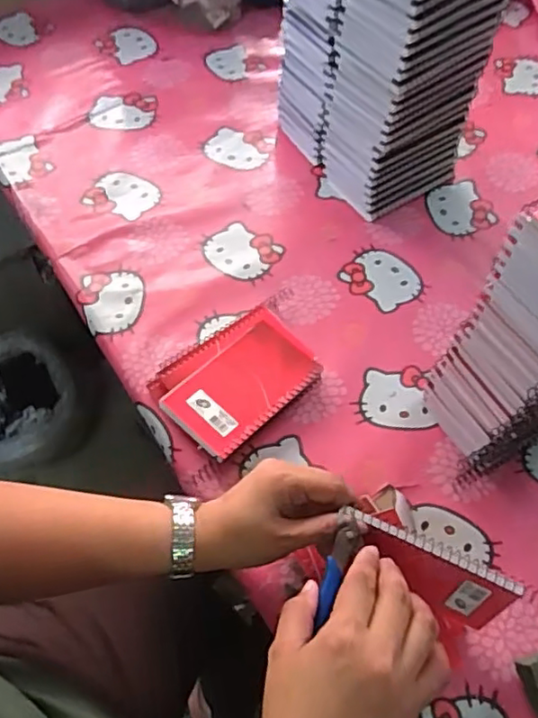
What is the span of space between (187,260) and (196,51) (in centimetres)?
37.6

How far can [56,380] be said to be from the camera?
1.192m

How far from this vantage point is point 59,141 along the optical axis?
2.596 feet

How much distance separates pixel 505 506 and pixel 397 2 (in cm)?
43.2

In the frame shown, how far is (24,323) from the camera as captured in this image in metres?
1.315

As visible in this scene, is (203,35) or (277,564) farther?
(203,35)

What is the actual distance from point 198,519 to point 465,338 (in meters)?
0.255

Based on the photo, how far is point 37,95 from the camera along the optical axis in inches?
33.21

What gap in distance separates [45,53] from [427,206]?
564mm

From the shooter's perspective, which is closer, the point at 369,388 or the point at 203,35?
the point at 369,388

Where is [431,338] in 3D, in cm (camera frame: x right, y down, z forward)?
(16.4, -1.7, 63.8)

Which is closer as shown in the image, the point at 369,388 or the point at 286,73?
the point at 369,388

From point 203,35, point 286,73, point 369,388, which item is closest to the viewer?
point 369,388

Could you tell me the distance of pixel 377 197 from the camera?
27.91 inches

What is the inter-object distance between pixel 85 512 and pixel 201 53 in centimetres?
70.5

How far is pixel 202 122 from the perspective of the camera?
0.811m

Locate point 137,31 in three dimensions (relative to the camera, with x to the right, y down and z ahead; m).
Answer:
(-0.185, -0.447, 0.912)

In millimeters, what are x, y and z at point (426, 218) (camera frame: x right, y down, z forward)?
(178, -154, 729)

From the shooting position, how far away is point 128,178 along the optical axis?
74.6 centimetres

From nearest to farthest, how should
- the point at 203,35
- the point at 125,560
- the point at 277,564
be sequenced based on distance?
the point at 125,560 < the point at 277,564 < the point at 203,35

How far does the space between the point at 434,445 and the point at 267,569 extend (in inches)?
7.61

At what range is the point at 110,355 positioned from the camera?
626 mm

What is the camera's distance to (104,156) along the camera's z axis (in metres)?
0.783
